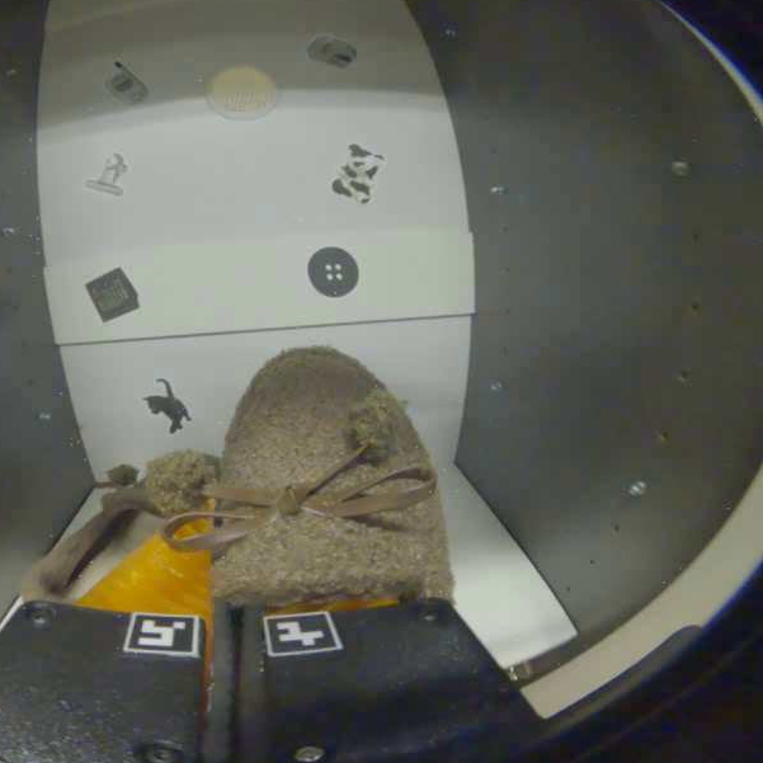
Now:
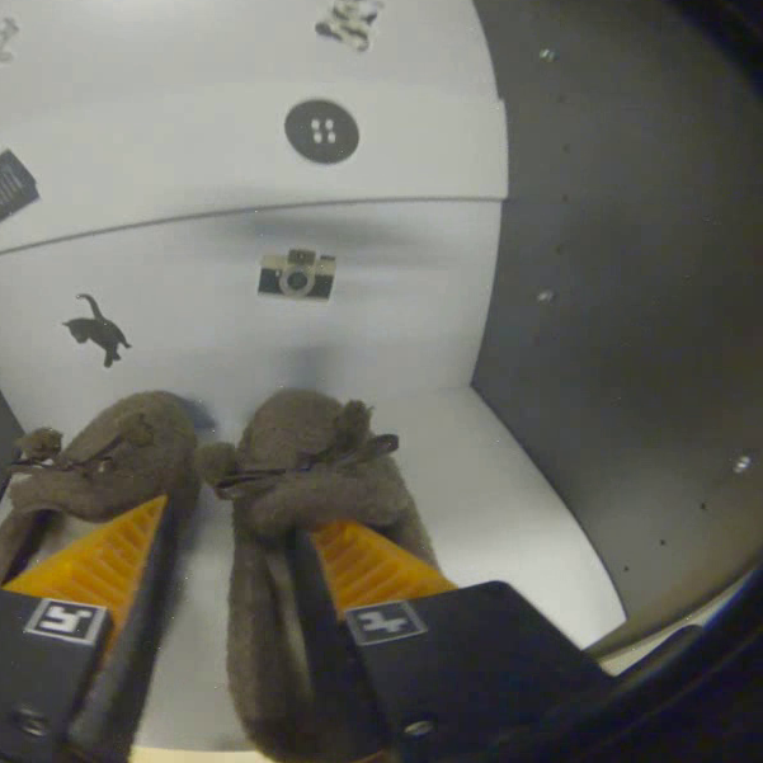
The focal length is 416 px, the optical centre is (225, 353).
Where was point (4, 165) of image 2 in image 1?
[115, 279]
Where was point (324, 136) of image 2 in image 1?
[334, 276]
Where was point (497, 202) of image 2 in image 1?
[467, 317]
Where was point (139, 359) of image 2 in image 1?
[195, 430]
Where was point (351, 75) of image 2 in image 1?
[355, 225]
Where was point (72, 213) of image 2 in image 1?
[162, 321]
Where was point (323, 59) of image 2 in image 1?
[335, 212]
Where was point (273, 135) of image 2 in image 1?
[299, 275]
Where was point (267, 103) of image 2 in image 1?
[294, 251]
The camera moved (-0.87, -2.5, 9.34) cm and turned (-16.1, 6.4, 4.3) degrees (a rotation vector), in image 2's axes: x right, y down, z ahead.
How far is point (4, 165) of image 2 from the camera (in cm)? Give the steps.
In image 1: (115, 279)
Lens distortion: too large to triangulate
Depth by eye ≈ 17.8 cm
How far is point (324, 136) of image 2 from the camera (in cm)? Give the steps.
In image 1: (334, 276)
Lens distortion: too large to triangulate
Depth by eye ≈ 18.1 cm
